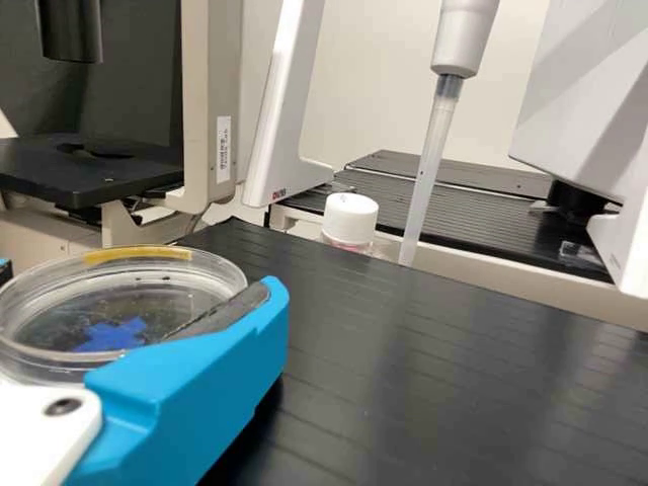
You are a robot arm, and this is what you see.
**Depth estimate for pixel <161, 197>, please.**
Approximately 0.371 m

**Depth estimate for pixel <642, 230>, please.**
Approximately 0.291 m

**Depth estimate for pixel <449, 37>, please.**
Approximately 0.327 m

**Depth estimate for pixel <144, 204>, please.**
Approximately 0.377 m

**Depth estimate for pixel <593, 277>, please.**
Approximately 0.354 m

